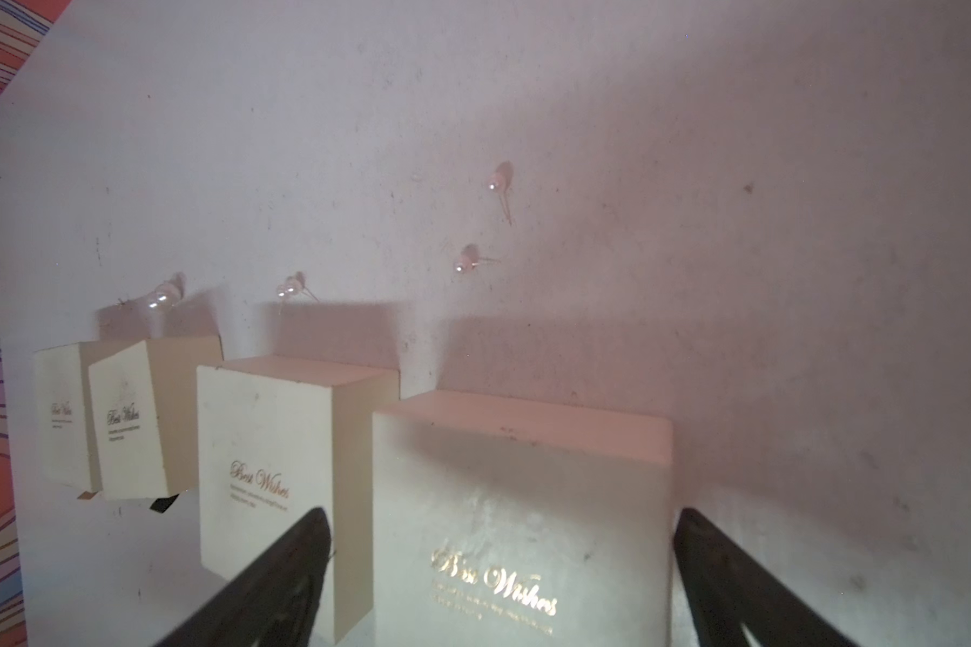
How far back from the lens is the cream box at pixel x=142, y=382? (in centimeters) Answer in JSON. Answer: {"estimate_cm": 19.7}
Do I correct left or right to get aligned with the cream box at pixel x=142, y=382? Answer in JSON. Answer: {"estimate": "left"}
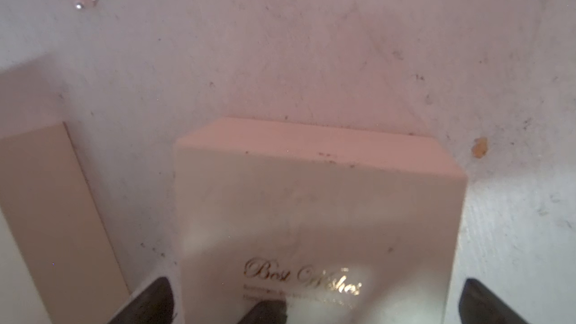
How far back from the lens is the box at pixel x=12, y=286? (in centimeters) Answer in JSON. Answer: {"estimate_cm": 12.7}
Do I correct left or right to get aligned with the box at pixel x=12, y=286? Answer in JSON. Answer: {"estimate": "left"}
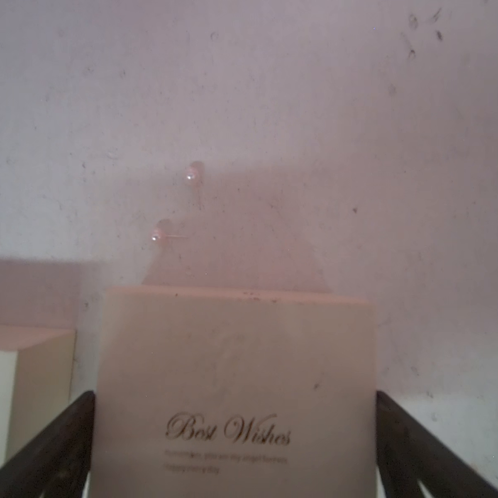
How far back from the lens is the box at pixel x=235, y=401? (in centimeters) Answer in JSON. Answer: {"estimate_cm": 8.4}
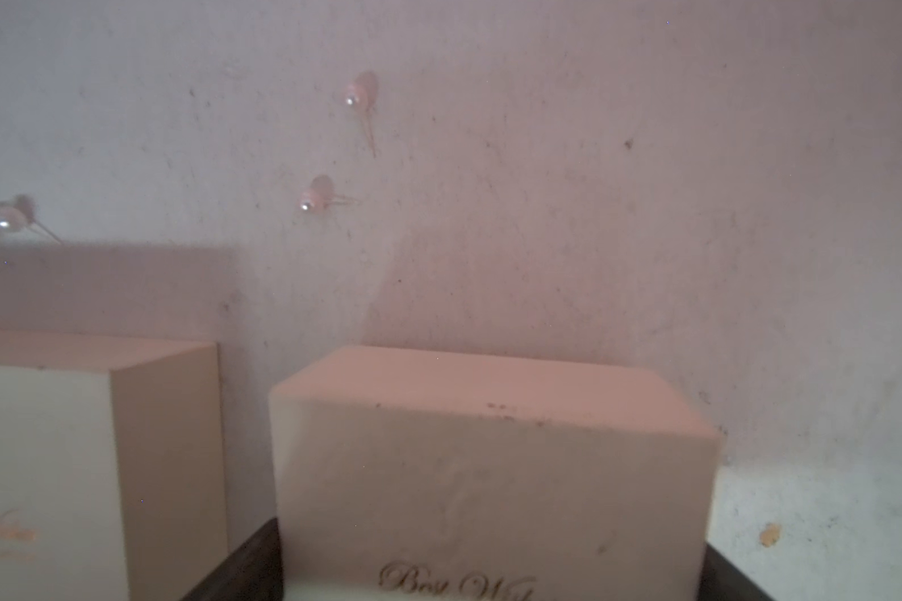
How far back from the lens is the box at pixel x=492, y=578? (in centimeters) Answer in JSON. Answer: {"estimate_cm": 8.0}
